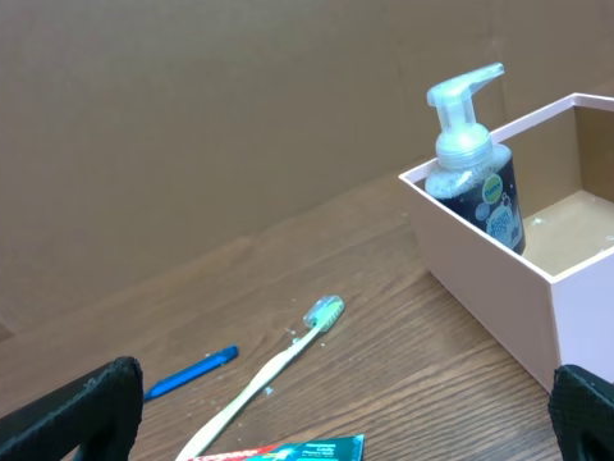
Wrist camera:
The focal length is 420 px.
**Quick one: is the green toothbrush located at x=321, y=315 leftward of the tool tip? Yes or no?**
yes

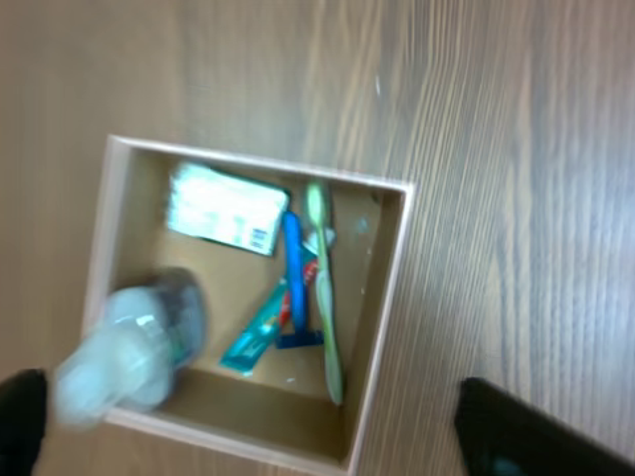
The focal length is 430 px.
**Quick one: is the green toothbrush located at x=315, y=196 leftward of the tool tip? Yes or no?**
no

